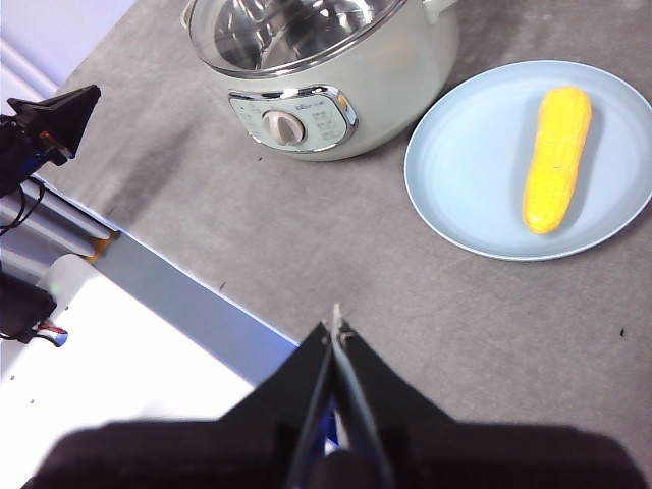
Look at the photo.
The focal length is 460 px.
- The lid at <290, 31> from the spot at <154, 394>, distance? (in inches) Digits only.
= 15.7
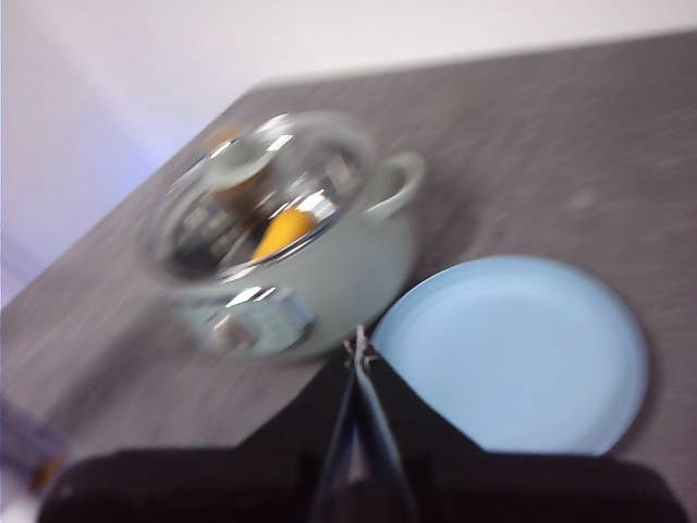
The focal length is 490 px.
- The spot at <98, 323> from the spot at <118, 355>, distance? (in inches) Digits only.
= 3.5
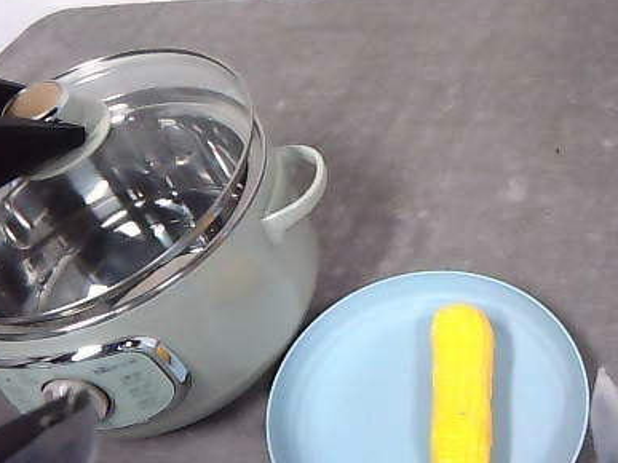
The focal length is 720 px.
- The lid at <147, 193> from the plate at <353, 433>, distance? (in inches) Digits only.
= 9.8
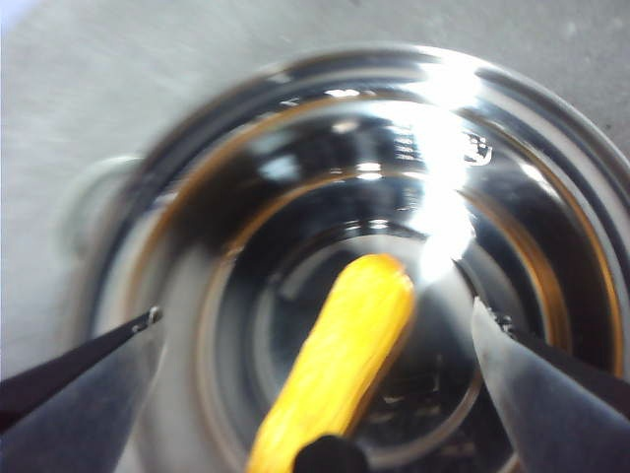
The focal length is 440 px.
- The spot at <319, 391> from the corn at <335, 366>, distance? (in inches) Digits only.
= 0.5
